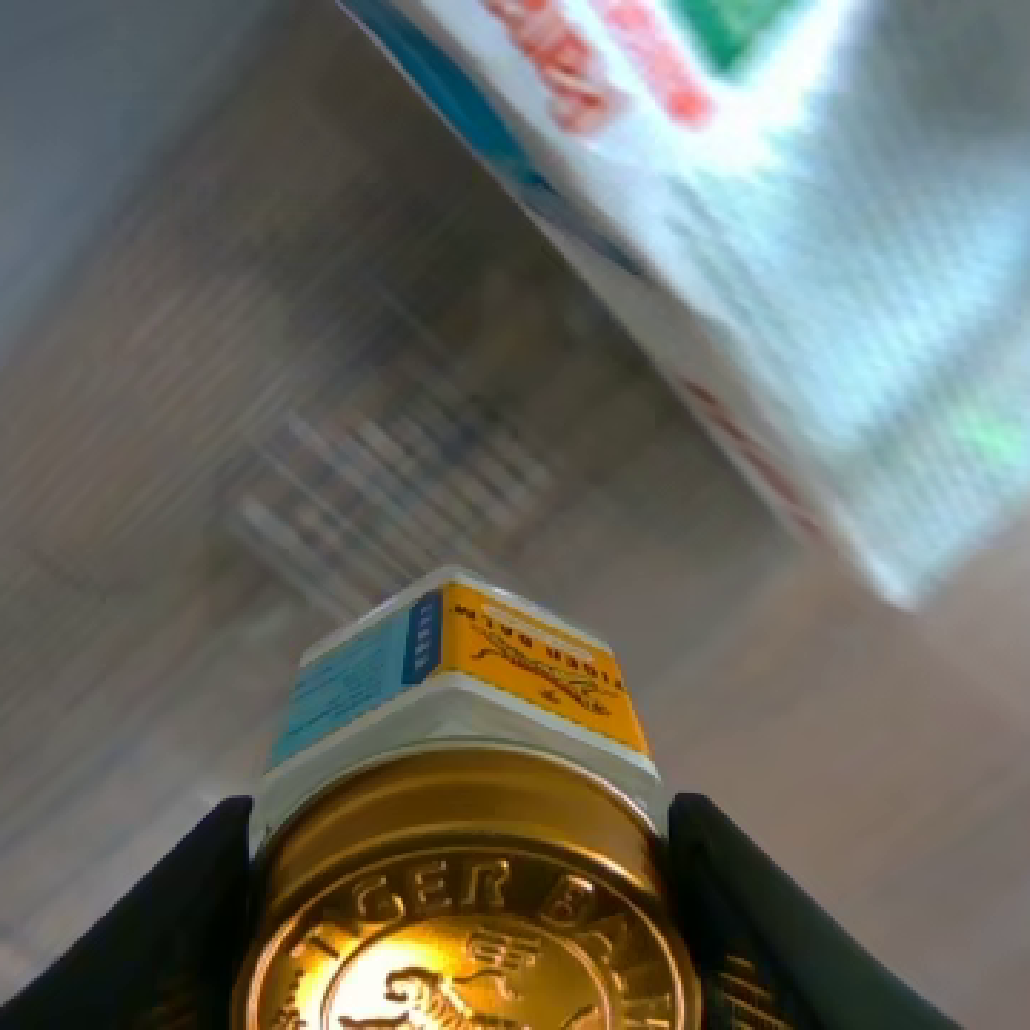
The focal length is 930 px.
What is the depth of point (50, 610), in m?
0.145
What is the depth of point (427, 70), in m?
0.082
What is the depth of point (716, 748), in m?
0.162
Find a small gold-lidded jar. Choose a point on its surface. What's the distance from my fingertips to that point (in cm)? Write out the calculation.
Where the fingertips would meet: pixel (467, 845), depth ≈ 9.5 cm
Small gold-lidded jar: pixel (462, 885), depth ≈ 7.6 cm
Ahead = object depth - fingertip depth = 7.6 - 9.5 = -1.9 cm
Right of the fingertips ≈ 0.0 cm
Down from the fingertips ≈ -0.4 cm
Distance = √(ahead² + right² + down²) = √((-1.9)² + 0.0² + (-0.4)²) = 1.9 cm
